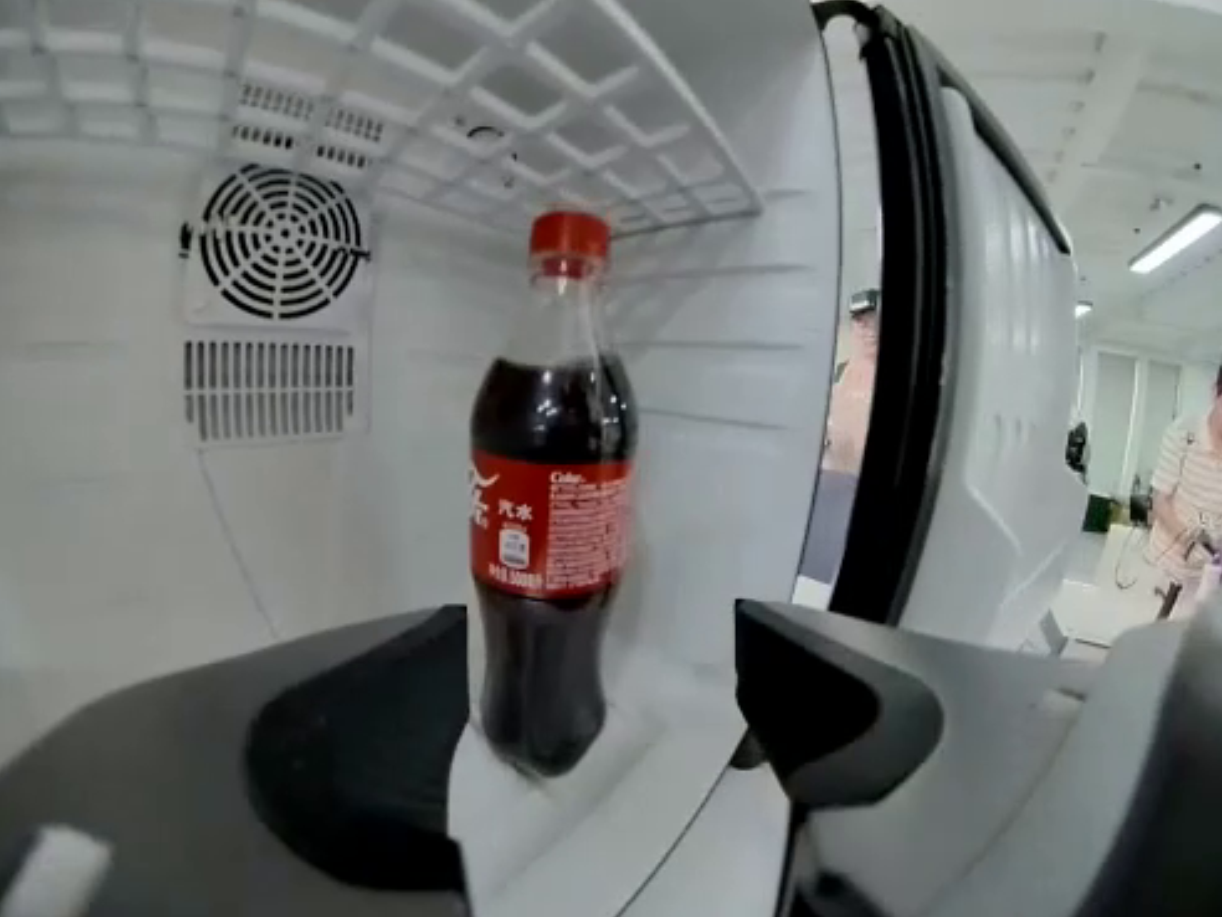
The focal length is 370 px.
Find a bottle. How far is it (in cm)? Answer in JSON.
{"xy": [552, 408], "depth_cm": 11.7}
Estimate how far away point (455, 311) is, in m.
0.23
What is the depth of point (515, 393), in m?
0.12
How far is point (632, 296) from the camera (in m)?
0.23
